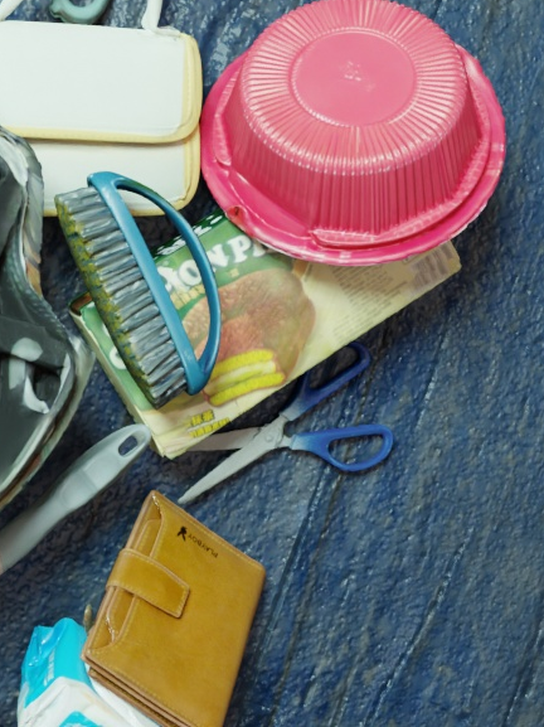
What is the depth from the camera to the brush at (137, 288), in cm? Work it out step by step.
Edges: (100, 171), (201, 391)
True span across the line of sight ~ 14.2 cm
Span in the image = sqrt((201 - 100)**2 + (391 - 171)**2) = 242 px
Focal length ~ 1160 px
Depth = focal length * true span / span in the image = 1160 * 14.2 / 242 = 68.1 cm
